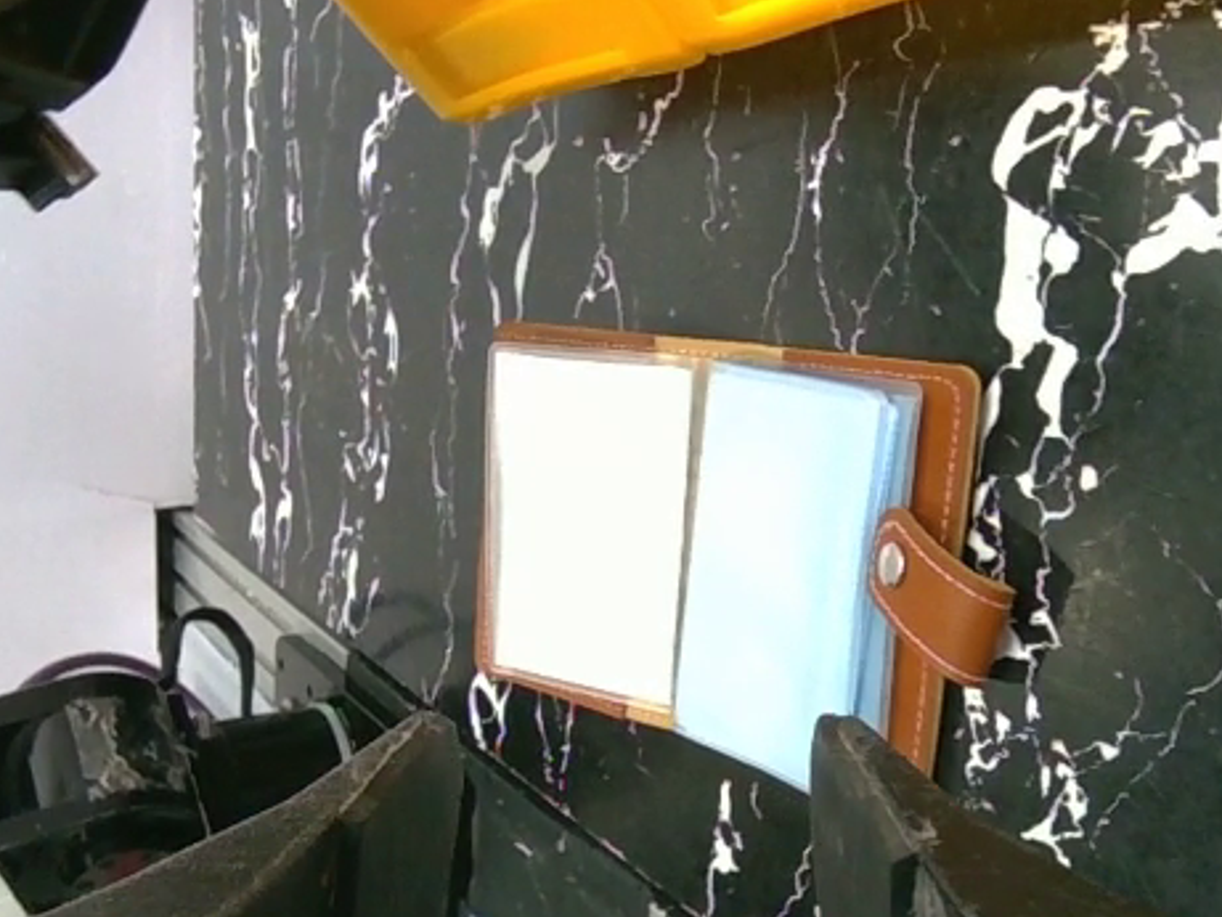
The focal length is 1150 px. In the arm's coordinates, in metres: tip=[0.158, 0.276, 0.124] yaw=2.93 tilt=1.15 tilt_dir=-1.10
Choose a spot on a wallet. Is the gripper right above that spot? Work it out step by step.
Wallet: pixel (735, 594)
Spot straight below the gripper: (1118, 666)
Error right in the picture ≈ -0.094 m
Error up in the picture ≈ 0.008 m
Picture right, in the arm's axes = (cos(yaw), sin(yaw)) = (cos(2.93), sin(2.93)) = (-0.978, 0.210)
Picture up, in the arm's axes = (-sin(yaw), cos(yaw)) = (-0.210, -0.978)
Move = error right × picture right + error up × picture up = -0.094 × (-0.978, 0.210) + 0.008 × (-0.210, -0.978) = (0.090, -0.028) m
New position = tip + move = (0.158, 0.276) + (0.090, -0.028) = (0.248, 0.248) m
Distance to move = √(0.090² + (-0.028)²) = 0.094 m
Lined up (within 0.02 m)? 0.094 ≥ 0.02, so no
